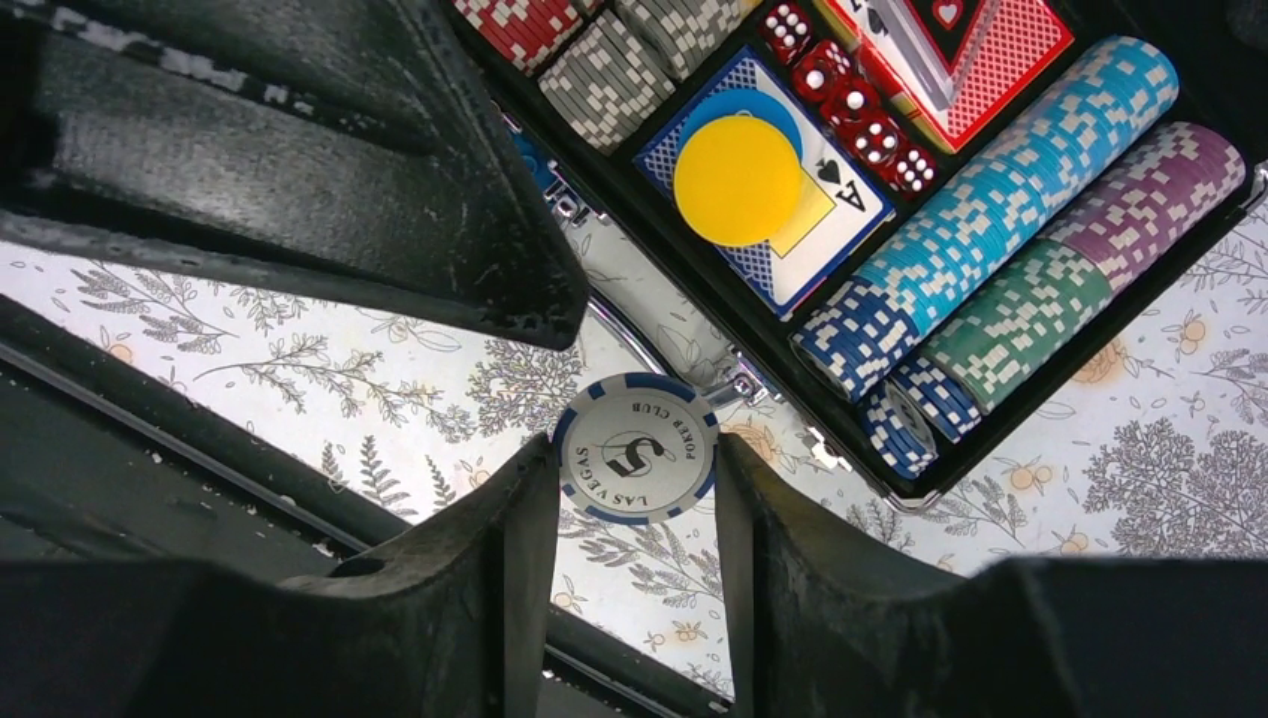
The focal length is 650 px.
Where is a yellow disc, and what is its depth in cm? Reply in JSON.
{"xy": [737, 172], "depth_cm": 25.1}
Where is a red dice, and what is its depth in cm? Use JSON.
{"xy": [826, 68], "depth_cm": 25.7}
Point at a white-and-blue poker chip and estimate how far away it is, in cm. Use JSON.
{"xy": [636, 430], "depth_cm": 14.7}
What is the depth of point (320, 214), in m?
0.09
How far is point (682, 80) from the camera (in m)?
0.26
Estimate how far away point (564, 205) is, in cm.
26.1
